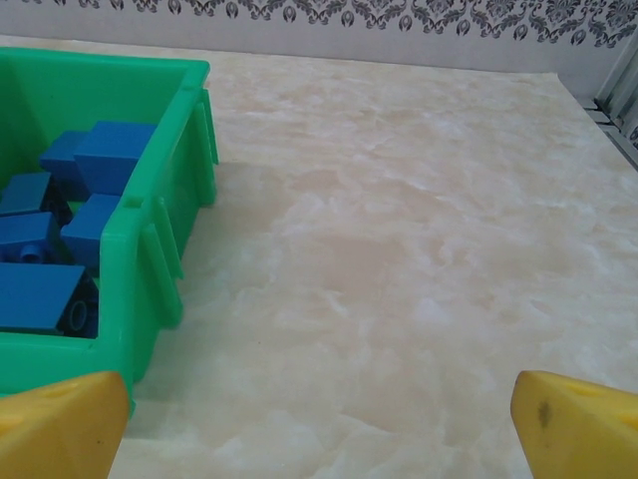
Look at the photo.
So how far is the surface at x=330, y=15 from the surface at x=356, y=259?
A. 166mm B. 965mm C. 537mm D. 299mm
D.
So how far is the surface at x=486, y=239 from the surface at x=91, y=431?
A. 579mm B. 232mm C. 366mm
B.
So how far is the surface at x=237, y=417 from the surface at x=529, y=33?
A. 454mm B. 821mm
A.
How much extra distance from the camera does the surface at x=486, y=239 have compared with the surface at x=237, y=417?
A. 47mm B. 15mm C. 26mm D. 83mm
D.
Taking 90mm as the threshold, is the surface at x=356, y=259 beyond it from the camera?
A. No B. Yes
B.
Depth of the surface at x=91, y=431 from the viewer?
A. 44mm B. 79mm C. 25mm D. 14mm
B.
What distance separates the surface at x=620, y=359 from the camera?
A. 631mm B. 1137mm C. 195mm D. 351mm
C.
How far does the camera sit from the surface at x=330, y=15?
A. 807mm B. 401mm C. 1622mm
B.
